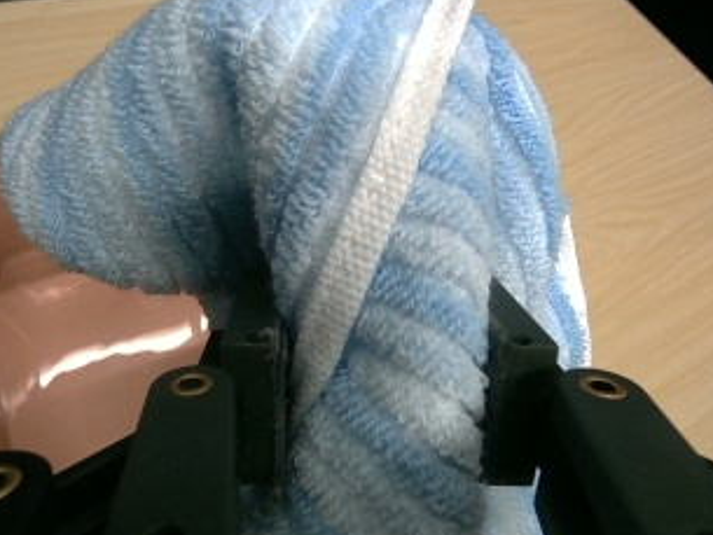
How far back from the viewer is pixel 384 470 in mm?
75

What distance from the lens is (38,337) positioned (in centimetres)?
26.6

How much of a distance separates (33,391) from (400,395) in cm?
25.3

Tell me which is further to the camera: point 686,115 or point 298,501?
point 686,115

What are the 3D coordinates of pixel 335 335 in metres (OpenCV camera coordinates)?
(-0.003, 0.011, 0.079)

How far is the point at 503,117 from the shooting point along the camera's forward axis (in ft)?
0.340

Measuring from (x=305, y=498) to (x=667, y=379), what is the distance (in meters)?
0.370

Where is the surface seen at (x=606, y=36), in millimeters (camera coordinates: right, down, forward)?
(271, -252, 571)

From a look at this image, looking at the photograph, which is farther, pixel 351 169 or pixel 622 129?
pixel 622 129

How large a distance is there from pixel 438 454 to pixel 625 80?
22.80 inches

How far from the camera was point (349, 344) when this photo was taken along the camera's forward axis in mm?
80

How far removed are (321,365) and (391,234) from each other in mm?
23

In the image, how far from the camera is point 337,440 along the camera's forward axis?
7.8cm

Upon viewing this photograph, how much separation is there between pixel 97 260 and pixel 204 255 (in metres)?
0.025

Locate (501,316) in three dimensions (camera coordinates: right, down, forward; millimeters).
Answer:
(23, 8, 83)

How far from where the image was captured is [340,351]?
7.9cm

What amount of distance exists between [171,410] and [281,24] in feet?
0.203

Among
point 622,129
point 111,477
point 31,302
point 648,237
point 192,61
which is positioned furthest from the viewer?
point 622,129

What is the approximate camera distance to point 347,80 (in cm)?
8.1

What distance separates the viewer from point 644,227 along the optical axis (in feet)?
1.441

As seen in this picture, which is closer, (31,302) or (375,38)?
(375,38)

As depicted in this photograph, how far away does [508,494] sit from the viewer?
3.19 inches

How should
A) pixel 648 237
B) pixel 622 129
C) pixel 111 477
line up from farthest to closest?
pixel 622 129 > pixel 648 237 > pixel 111 477
